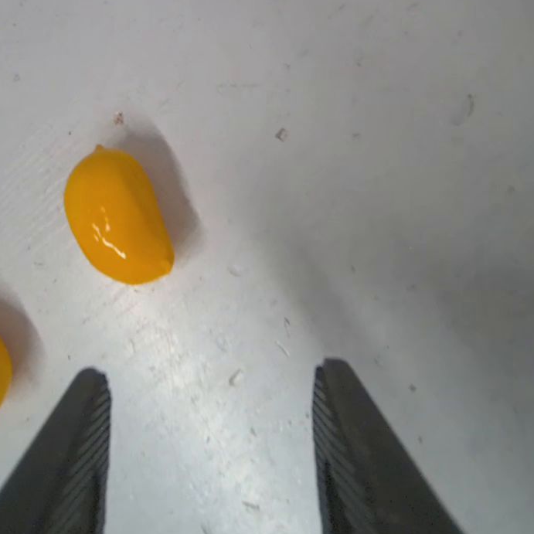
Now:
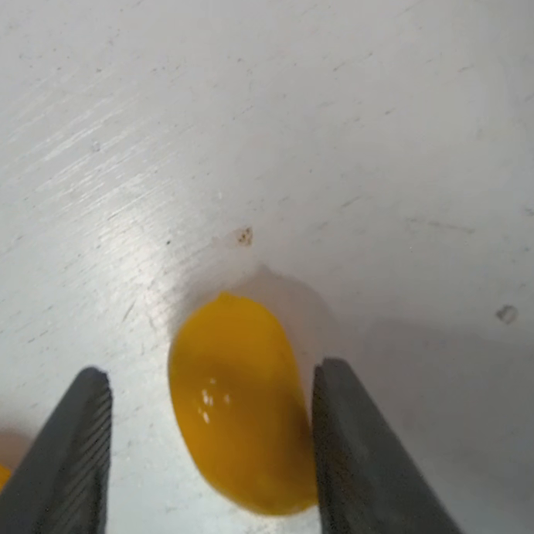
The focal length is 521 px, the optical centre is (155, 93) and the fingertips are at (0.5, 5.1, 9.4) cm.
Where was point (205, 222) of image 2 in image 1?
[92, 114]
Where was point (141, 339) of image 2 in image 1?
[56, 203]
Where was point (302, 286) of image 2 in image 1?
[156, 142]
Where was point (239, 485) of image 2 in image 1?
[125, 275]
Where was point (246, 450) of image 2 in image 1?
[126, 250]
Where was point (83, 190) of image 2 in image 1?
[10, 109]
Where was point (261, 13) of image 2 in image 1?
out of view
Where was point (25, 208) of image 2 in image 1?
out of view
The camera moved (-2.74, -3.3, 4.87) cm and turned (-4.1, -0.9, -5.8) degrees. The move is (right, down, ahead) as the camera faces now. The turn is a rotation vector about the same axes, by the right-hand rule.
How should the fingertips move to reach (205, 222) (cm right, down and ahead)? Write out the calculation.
In image 1: (92, 114)
Lens distortion: small
Corrected for the turn = (92, 114) rotated by (4.1, 0.9, 5.8) degrees = (100, 71)
Disparity in y = 71 - 222 = -151 px
Pixels from centre = 71 - 93 = -22 px
Depth = (focal length × move down - pixels from centre × move ahead) / disparity = (521 × (-3.3) - (-22) × 4.87) / (-151) = (-1719.3 - (-107.14)) / (-151) = -1612.16 / (-151) = 10.7 cm
Right of the camera ≈ 1.0 cm
Down from the camera ≈ 2.5 cm
Offset = (right, down, depth) - fingertips = (1.0, 2.5, 10.7) - (0.5, 5.1, 9.4) = (0.5, -2.6, 1.3) cm
If I closed now, would that point be between the fingertips? no
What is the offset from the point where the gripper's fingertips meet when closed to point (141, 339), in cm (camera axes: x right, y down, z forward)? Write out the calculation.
In image 1: (56, 203)
Lens distortion: small
Corrected for the turn = (56, 203) rotated by (4.1, 0.9, 5.8) degrees = (57, 154)
Disparity in y = 154 - 339 = -185 px
Pixels from centre = 154 - 93 = 61 px
Depth = (focal length × move down - pixels from centre × move ahead) / disparity = (521 × (-3.3) - 61 × 4.87) / (-185) = (-1719.3 - 297.07) / (-185) = -2016.37 / (-185) = 10.9 cm
Right of the camera ≈ -0.3 cm
Down from the camera ≈ 4.8 cm
Offset = (right, down, depth) - fingertips = (-0.3, 4.8, 10.9) - (0.5, 5.1, 9.4) = (-0.8, -0.3, 1.5) cm
If I closed now, would that point be between the fingertips? maybe
